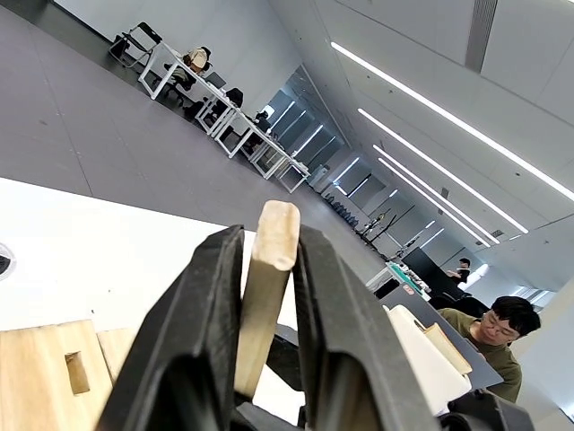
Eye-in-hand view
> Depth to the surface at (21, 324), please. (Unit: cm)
23.8
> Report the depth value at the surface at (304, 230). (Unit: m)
0.088
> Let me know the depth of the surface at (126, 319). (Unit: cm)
31.8
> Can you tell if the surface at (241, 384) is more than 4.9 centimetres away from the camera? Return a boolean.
true
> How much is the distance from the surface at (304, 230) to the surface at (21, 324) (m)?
0.296
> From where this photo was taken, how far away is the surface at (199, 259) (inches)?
2.8
